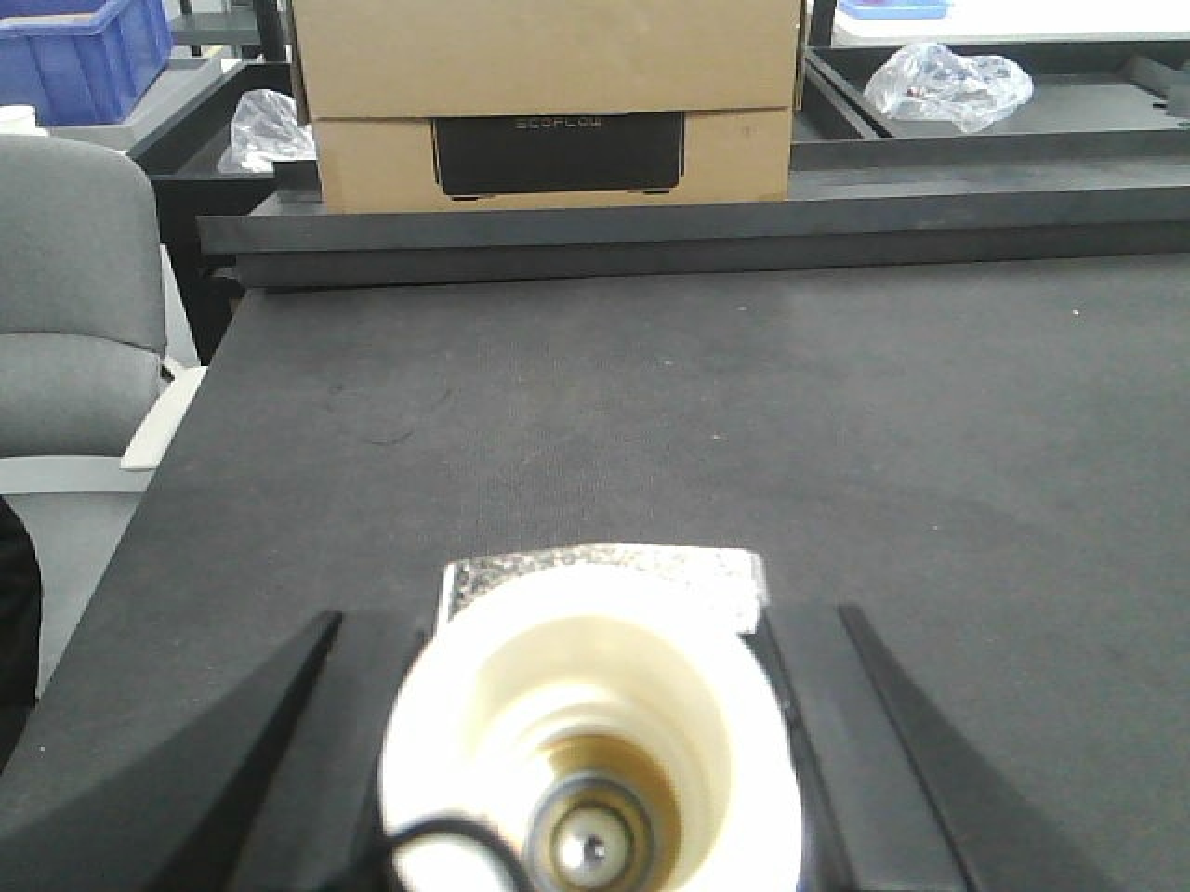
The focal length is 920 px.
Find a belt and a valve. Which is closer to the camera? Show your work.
Belt: pixel (742, 409), depth ≈ 76.2 cm
Valve: pixel (597, 725), depth ≈ 10.9 cm
Comparison: 10.9 < 76.2
Answer: valve
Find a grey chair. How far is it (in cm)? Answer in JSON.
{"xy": [77, 298], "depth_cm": 108.7}
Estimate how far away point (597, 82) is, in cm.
86.5
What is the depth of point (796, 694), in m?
0.092
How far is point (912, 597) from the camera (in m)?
0.586
